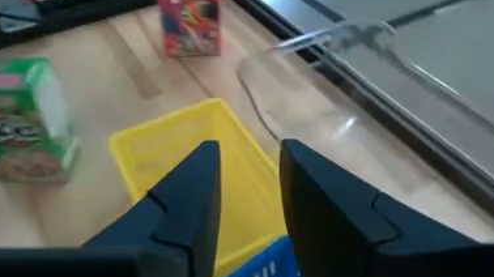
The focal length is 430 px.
**Question:** Which side of the photo is the yellow basket at pixel (x=149, y=146) on, left or right?
**Answer:** left

**Question:** For someone being photographed and looking back at this camera, is the yellow basket at pixel (x=149, y=146) on their right or left?
**Answer:** right

